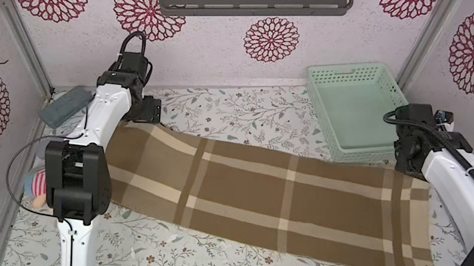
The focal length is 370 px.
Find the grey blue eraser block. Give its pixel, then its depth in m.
(61, 109), 1.147 m
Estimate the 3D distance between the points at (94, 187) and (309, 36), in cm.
82.3
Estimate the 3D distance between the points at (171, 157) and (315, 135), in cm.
43.7
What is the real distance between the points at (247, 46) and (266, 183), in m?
0.438
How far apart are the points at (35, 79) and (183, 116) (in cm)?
49.7
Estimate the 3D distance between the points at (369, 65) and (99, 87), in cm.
89.0
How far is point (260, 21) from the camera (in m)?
1.097
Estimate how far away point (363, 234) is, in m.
0.918
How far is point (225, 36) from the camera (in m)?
1.140
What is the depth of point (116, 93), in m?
0.726
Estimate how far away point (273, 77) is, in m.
1.271
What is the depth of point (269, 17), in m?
1.095
